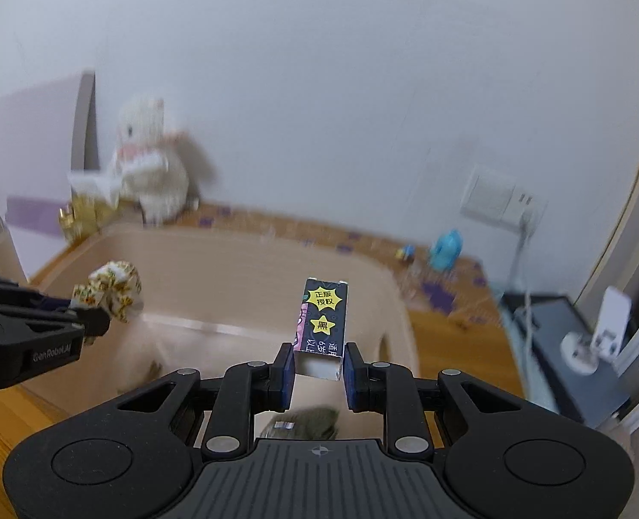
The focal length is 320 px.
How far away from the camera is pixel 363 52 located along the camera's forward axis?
42.9cm

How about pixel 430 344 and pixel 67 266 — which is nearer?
pixel 67 266

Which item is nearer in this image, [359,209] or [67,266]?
[67,266]

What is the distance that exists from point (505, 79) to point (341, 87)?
0.278 m

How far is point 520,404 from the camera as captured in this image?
6.4cm

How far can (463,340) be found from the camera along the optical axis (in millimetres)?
388

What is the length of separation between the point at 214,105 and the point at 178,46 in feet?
0.472

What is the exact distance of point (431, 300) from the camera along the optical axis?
0.450m

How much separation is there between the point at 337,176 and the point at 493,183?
283 millimetres

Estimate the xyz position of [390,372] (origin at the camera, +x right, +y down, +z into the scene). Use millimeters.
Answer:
(22, 34, 92)

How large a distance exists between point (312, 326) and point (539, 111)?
0.557 metres

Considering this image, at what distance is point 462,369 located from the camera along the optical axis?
1.129 feet

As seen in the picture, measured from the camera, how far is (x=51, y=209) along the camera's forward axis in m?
0.547

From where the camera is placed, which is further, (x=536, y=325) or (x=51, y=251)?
(x=51, y=251)

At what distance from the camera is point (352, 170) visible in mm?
539

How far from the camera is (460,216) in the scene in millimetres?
548

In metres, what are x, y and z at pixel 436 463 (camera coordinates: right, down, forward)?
(0.023, 0.040, 0.051)
